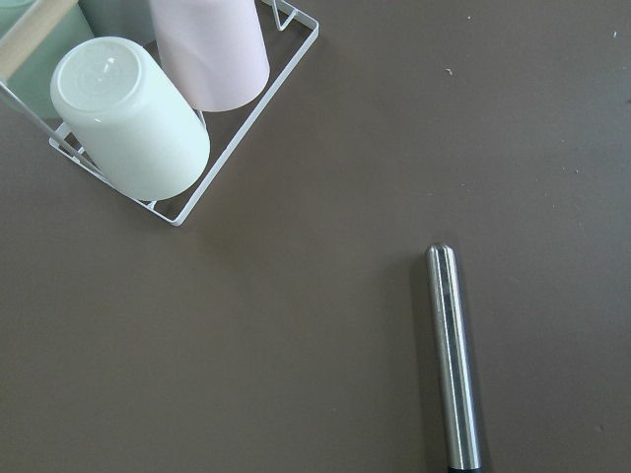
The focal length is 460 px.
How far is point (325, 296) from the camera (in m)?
0.383
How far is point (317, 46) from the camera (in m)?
0.430
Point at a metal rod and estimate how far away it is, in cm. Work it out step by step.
Location: (463, 450)
Opposite edges: (440, 359), (467, 356)
Apparent size = √((467 - 440)² + (359 - 356)²) = 27 px
Real size ≈ 2.1 cm
Distance from the camera = focal length × real size / apparent size = 460 × 2.1 / 27 = 35.8 cm
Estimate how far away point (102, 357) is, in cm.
36.5
